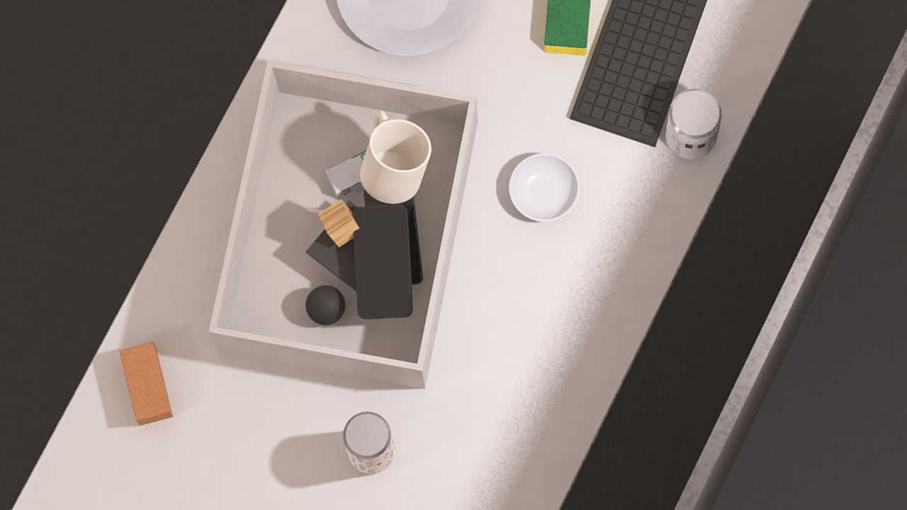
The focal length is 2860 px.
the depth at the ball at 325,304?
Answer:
Roughly 4.01 metres.
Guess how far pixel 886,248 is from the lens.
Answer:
Maybe 4.93 metres.
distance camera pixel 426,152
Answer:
About 4.00 metres from the camera.
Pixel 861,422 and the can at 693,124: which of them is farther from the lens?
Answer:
Pixel 861,422 is more distant.
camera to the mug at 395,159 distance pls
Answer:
4.06 metres.
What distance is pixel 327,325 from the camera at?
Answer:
The depth is 4.06 metres.
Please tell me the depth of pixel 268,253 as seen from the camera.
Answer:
Depth: 4.09 metres.
